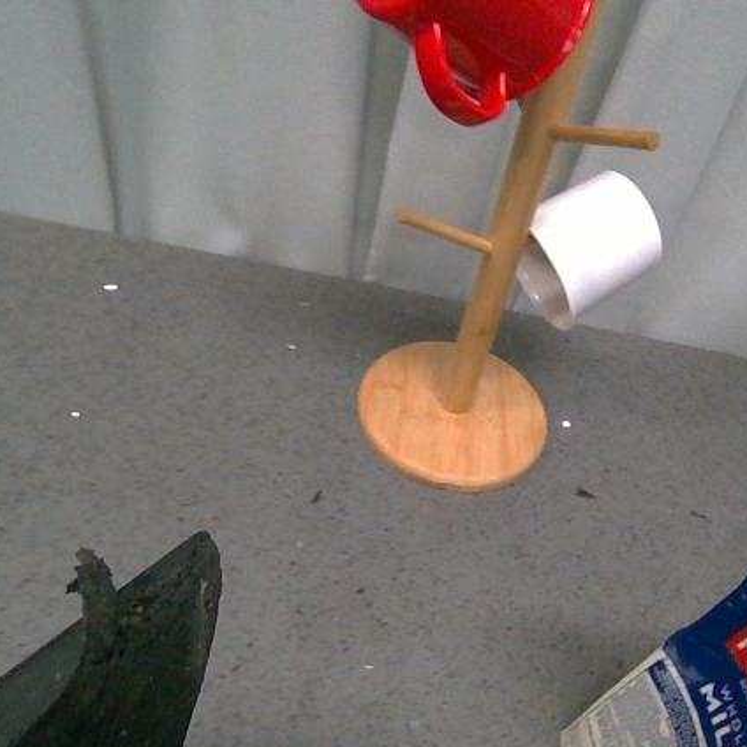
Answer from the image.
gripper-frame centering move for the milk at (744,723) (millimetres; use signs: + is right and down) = [87, 127]
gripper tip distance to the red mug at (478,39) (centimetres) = 22.4
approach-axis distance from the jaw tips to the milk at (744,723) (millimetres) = 70
